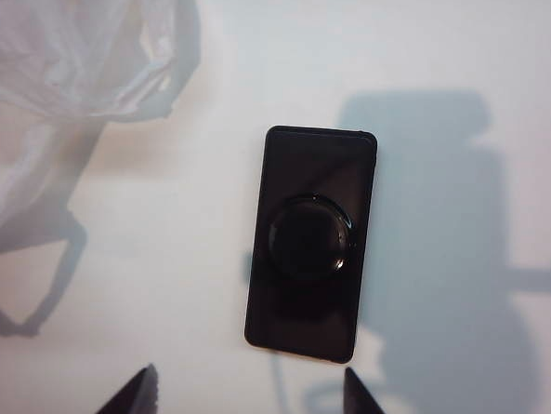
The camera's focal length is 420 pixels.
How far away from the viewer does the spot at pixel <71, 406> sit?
Approximately 31.8 centimeters

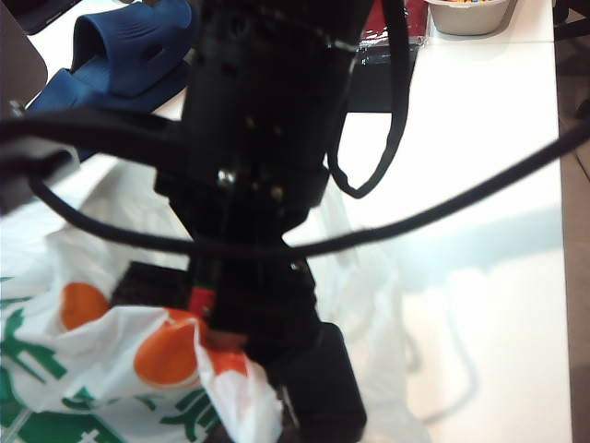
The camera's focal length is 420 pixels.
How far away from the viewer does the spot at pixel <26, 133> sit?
Approximately 13.9 centimeters

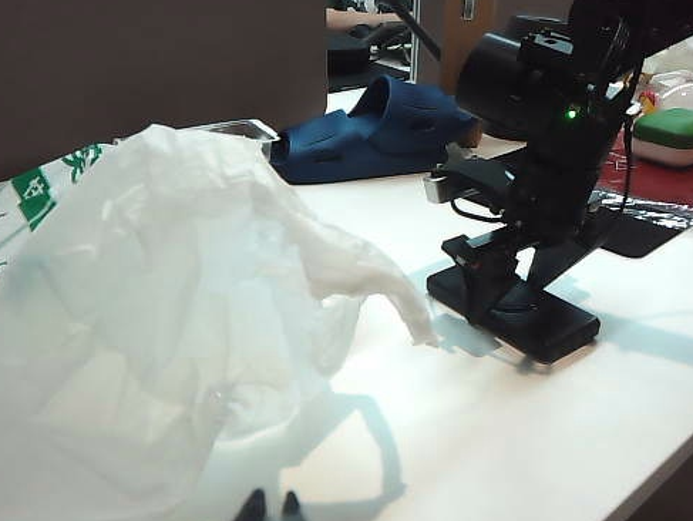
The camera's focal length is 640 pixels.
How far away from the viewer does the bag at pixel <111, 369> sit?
Approximately 31.3 centimeters

